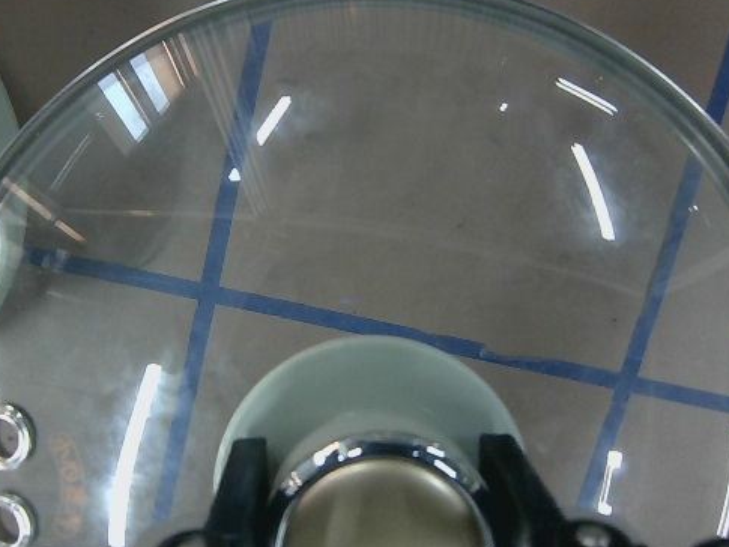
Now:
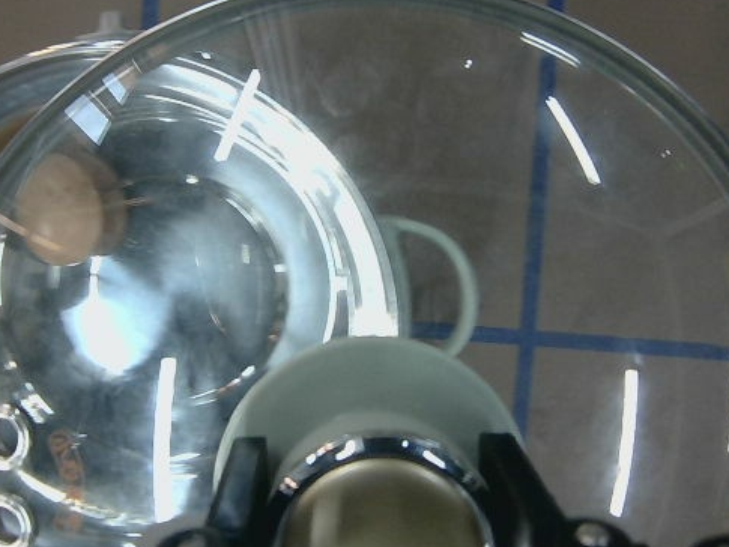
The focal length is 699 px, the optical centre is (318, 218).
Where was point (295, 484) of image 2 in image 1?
moved
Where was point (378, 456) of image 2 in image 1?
moved
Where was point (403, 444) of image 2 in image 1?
moved
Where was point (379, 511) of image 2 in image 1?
moved
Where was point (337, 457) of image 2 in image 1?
moved
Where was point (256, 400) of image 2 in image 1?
moved
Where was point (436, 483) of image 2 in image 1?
moved
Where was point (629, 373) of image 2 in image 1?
hidden
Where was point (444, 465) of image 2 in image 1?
moved
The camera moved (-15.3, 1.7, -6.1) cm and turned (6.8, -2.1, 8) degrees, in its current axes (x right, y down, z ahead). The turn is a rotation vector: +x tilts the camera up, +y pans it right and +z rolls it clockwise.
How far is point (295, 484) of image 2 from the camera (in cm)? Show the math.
Same point in image 1: it moved, so can't triangulate
Depth by eye ≈ 13.1 cm
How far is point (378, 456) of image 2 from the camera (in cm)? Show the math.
Same point in image 1: it moved, so can't triangulate
Depth by eye ≈ 12.9 cm
